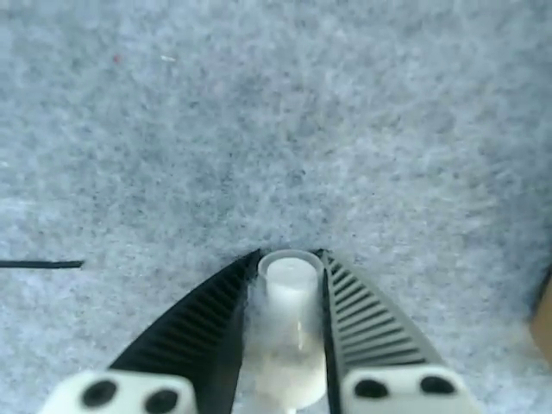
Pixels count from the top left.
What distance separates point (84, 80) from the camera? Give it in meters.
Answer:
0.089 m.
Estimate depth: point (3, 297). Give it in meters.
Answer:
0.133 m.
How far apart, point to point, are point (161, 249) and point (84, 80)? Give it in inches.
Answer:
2.0 in.
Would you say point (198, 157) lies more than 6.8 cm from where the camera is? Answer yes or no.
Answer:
Yes.
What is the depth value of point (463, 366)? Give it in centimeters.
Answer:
14.1 cm.
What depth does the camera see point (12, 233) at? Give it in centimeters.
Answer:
11.7 cm.
